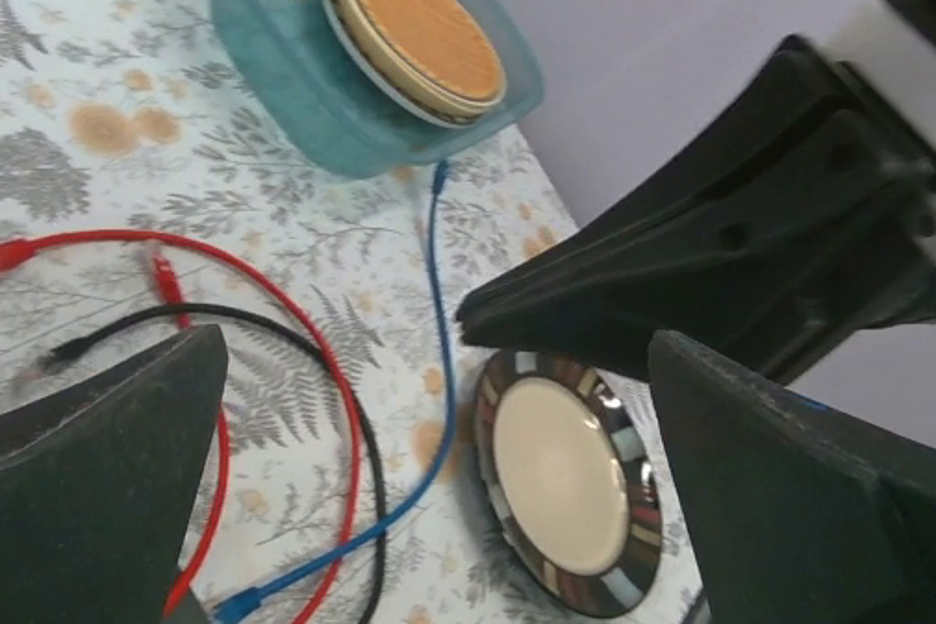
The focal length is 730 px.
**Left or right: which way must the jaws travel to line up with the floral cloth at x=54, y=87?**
left

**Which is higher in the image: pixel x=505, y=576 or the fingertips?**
the fingertips

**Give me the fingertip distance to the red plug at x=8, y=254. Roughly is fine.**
33 centimetres

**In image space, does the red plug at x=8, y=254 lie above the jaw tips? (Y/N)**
Y

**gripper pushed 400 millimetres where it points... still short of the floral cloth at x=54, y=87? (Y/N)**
N

